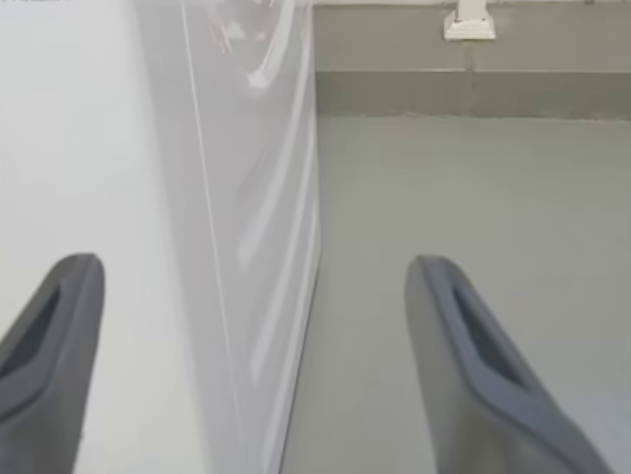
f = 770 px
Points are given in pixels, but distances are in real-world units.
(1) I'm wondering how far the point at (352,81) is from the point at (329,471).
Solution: 56.5 cm.
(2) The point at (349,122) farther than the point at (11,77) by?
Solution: 80.5 cm.
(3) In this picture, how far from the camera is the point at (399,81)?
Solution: 101.9 cm.
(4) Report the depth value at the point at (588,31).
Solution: 108.3 cm.
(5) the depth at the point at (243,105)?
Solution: 40.3 cm.
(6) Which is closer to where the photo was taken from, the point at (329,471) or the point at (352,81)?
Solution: The point at (329,471).
